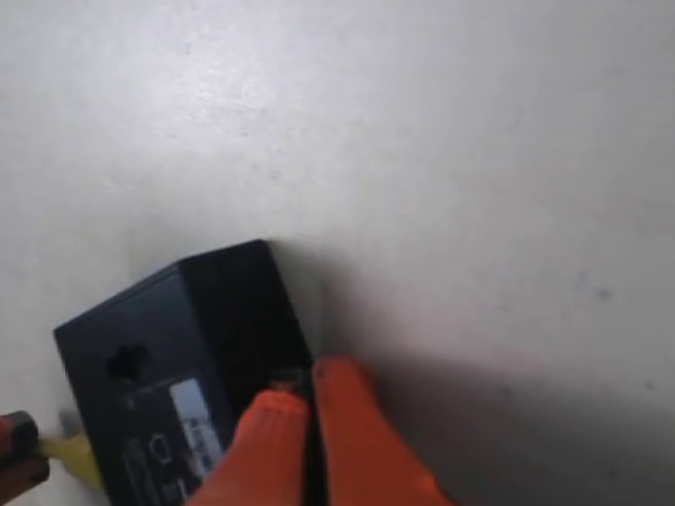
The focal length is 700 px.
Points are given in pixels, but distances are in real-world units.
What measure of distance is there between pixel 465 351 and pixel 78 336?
3.01 inches

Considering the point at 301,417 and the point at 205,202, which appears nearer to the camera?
the point at 301,417

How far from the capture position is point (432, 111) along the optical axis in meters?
0.109

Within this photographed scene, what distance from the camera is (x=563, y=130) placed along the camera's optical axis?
0.097 metres

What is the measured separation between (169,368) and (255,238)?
0.032 meters

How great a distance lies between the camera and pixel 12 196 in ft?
0.652

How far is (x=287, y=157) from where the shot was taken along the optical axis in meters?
0.129

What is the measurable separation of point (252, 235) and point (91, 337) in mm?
37

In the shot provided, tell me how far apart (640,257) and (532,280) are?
0.050 feet

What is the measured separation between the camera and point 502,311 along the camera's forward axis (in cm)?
10.9

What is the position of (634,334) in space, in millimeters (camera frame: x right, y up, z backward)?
(40, -11, -97)

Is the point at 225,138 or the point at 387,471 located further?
the point at 225,138

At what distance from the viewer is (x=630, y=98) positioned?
0.300 feet

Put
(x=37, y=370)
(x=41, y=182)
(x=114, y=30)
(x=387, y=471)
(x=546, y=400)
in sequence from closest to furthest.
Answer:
(x=387, y=471), (x=546, y=400), (x=114, y=30), (x=41, y=182), (x=37, y=370)

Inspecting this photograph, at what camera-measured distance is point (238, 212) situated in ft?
0.462

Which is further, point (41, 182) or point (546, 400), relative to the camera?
point (41, 182)

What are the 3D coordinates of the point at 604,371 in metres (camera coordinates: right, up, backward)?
(0.037, -0.017, -0.101)

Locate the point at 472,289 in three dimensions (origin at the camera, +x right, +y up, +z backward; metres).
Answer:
(0.021, -0.006, -0.111)

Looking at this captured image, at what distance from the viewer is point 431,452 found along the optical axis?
12.3 centimetres

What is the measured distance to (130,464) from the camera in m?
0.136

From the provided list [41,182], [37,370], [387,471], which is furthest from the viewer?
[37,370]

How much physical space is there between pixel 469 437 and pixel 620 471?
0.076ft
